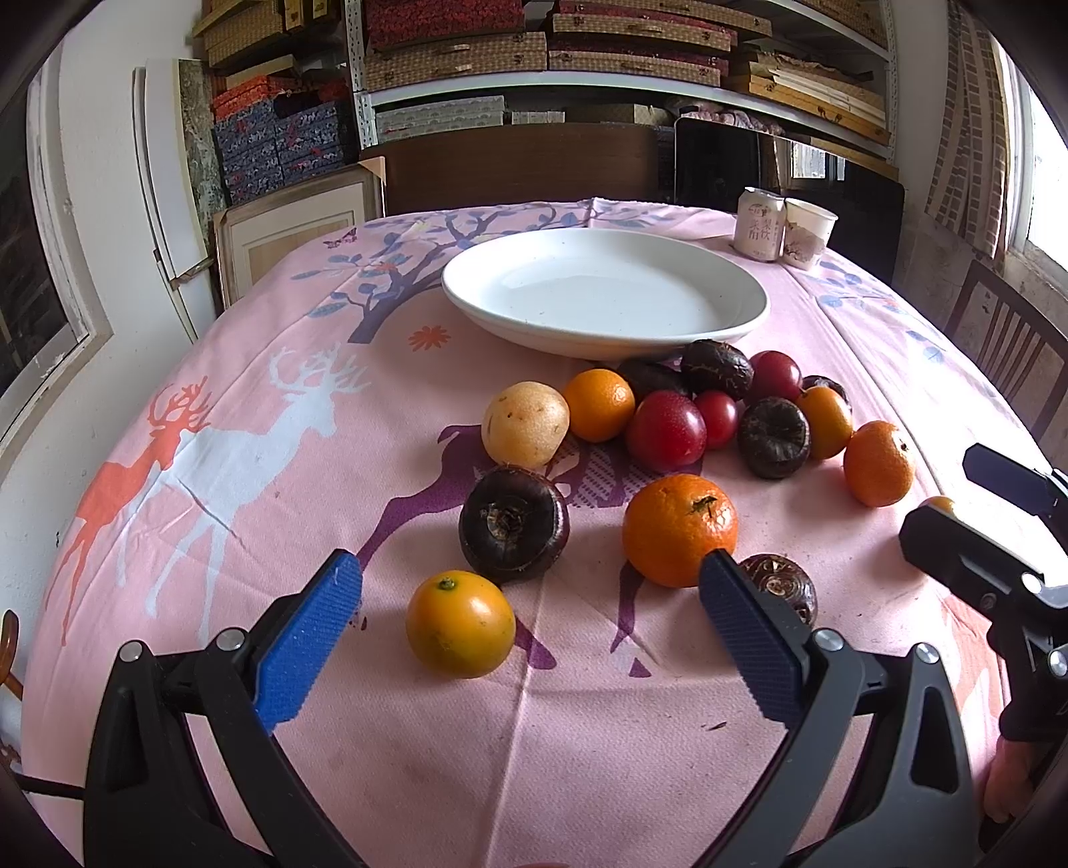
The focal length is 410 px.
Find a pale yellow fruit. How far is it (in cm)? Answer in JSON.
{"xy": [524, 423], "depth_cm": 17.8}
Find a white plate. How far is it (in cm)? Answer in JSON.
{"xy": [580, 294], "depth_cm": 32.6}
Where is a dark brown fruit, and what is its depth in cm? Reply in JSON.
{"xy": [773, 432], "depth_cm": 18.1}
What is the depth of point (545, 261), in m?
0.37
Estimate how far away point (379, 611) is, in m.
0.15
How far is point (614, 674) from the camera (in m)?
0.13
